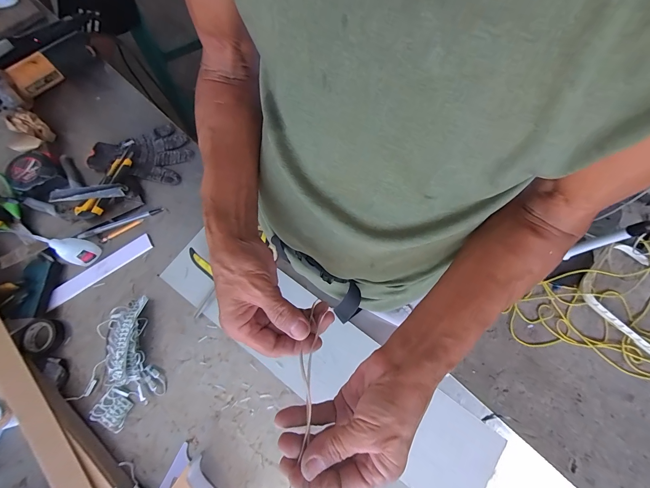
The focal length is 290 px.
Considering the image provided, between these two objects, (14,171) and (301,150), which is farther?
(14,171)

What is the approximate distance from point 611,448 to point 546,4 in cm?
158.1

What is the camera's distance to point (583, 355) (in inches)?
46.35

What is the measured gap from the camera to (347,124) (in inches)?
9.19

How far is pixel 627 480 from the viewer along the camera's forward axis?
104.9cm

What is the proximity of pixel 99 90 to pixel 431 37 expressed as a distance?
2.577ft

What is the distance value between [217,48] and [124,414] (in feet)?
1.760

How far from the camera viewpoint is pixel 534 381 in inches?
45.74

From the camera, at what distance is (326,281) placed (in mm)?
382

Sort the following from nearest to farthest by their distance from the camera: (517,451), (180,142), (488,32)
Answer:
(488,32)
(517,451)
(180,142)

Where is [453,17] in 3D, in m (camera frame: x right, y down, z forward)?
(0.061, -0.107, 0.140)

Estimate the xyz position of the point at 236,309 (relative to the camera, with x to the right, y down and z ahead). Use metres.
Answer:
(-0.081, 0.060, 0.269)

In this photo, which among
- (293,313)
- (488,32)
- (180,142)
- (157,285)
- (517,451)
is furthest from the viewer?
(180,142)

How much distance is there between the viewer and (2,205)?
0.553 meters

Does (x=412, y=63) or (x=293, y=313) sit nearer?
(x=412, y=63)

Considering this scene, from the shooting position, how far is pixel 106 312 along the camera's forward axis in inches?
20.42

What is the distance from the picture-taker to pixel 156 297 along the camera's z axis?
52.3cm

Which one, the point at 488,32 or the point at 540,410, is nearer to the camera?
the point at 488,32

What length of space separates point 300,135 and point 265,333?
19.0cm

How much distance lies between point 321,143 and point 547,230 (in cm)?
23.6

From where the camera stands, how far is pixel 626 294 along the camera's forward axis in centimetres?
120.3

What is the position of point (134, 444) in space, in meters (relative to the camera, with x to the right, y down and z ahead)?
(-0.293, 0.309, 0.455)

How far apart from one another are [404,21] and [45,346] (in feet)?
2.179
